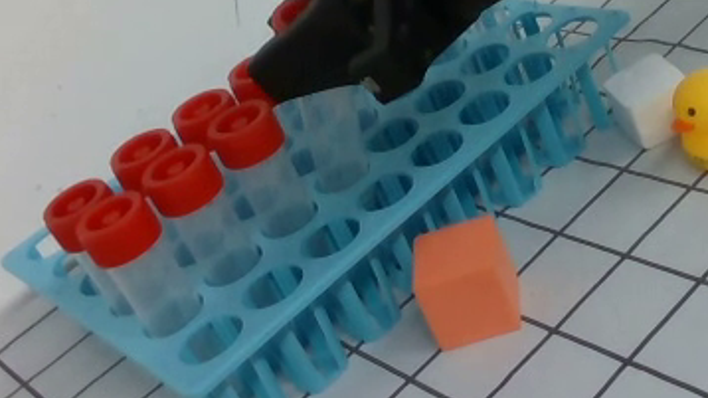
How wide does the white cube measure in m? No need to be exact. 0.03 metres
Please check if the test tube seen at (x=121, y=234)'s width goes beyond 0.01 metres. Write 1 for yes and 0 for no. 1
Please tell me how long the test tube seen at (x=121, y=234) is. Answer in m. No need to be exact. 0.06 metres
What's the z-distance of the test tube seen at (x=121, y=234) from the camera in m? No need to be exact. 0.46 metres
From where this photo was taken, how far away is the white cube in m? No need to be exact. 0.56 metres
